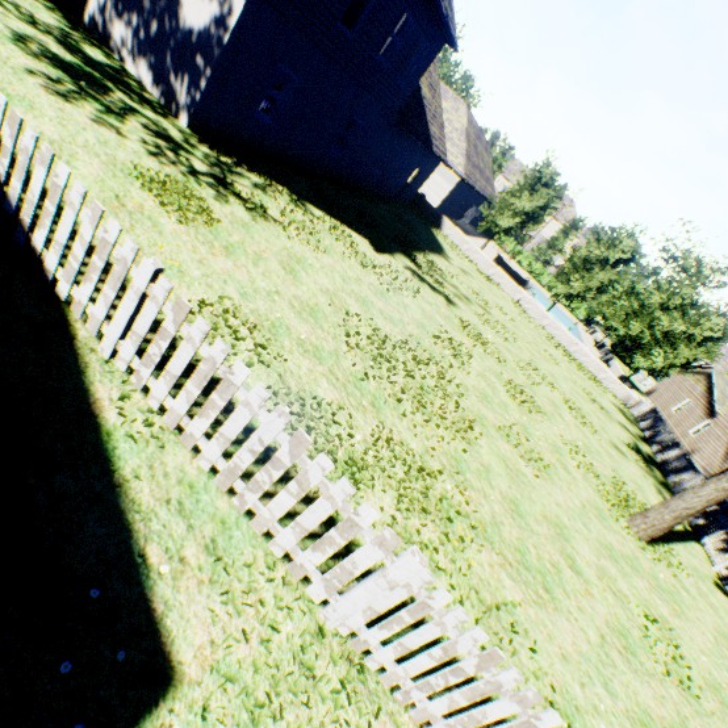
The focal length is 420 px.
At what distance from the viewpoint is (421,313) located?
512 inches

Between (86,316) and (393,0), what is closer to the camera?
(86,316)

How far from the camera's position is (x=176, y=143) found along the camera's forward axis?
31.8ft

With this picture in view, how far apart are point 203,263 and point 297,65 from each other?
8738mm

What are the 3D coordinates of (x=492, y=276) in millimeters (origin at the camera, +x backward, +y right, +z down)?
(-29595, 8895, -6143)

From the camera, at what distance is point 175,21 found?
10196mm

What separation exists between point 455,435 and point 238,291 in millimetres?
5036

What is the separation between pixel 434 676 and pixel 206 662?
1.90 meters

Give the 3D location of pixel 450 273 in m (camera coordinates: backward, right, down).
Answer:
(-20.49, 4.14, -4.40)

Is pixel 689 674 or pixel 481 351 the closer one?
pixel 689 674

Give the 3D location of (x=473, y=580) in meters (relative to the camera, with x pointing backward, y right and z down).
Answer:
(-5.91, 1.50, 2.96)

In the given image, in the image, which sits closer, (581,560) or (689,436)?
(581,560)

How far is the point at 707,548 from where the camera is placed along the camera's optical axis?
51.8 ft

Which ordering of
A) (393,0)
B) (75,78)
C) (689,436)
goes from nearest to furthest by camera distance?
1. (75,78)
2. (393,0)
3. (689,436)

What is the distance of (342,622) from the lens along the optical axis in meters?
3.95

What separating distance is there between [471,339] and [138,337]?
39.8 feet

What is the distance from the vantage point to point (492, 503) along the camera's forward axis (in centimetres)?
771

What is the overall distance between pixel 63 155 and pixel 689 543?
19930 mm

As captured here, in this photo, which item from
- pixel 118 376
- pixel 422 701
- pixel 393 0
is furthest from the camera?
pixel 393 0

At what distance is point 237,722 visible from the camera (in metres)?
3.06

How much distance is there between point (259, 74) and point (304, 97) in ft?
7.55

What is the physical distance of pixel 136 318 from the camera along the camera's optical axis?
420cm

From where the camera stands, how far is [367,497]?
18.5ft
